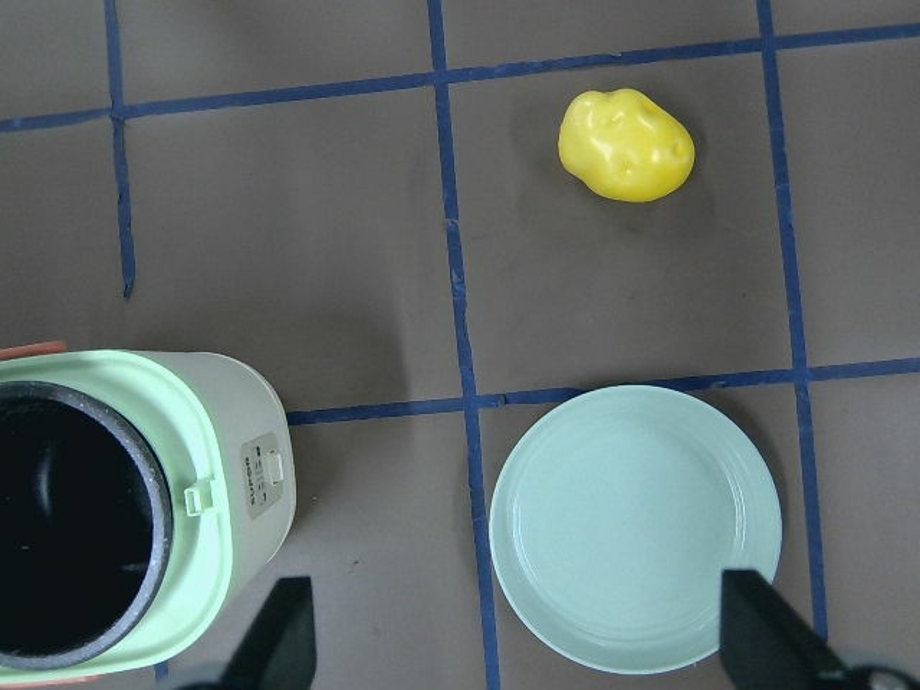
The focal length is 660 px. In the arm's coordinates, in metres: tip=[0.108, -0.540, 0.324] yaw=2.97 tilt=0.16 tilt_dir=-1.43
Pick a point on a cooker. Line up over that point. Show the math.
Cooker: at (138, 519)
Going straight down, the gripper lands at: (503, 449)
Gap right in the picture ≈ -0.243 m
Gap up in the picture ≈ -0.039 m
Picture right, in the arm's axes = (cos(yaw), sin(yaw)) = (cos(2.97), sin(2.97)) = (-0.985, 0.171)
Picture up, in the arm's axes = (-sin(yaw), cos(yaw)) = (-0.171, -0.985)
Move = gap right × picture right + gap up × picture up = -0.243 × (-0.985, 0.171) + (-0.039) × (-0.171, -0.985) = (0.246, -0.003) m
Target = tip + move = (0.108, -0.540) + (0.246, -0.003) = (0.354, -0.543) m
Distance to move = √(0.246² + (-0.003)²) = 0.246 m
Lined up before moving (within 0.02 m)? 0.246 ≥ 0.02, so no
